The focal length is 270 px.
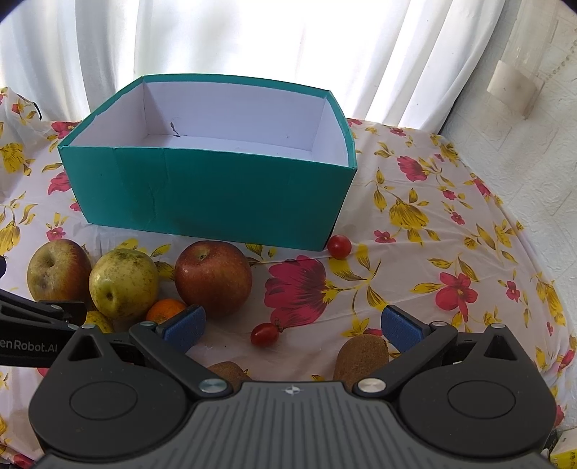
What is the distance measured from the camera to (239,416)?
0.141 feet

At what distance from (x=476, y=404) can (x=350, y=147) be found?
0.24 m

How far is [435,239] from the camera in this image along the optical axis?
0.34 m

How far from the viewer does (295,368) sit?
0.21 metres

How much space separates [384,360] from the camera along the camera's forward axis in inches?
7.45

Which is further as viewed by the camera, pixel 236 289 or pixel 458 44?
pixel 458 44

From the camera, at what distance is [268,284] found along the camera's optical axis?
25.2cm

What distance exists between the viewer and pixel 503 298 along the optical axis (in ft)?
0.97

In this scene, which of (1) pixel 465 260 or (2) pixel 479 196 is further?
(2) pixel 479 196

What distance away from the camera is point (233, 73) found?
42.3 cm

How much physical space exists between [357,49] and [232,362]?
53.4 centimetres

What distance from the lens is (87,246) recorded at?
232 millimetres

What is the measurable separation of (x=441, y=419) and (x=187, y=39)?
533 mm

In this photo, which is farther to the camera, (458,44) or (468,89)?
(468,89)

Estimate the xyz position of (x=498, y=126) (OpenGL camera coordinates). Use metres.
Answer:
(0.456, 0.258, -0.423)

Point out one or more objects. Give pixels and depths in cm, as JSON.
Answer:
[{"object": "red apple", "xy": [213, 277], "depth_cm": 19.1}, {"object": "cherry tomato", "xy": [265, 333], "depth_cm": 20.5}, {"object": "flowered tablecloth", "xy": [432, 252], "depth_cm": 32.2}]

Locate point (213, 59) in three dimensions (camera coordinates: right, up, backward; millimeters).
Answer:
(-142, 332, -388)

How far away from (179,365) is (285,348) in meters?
0.17
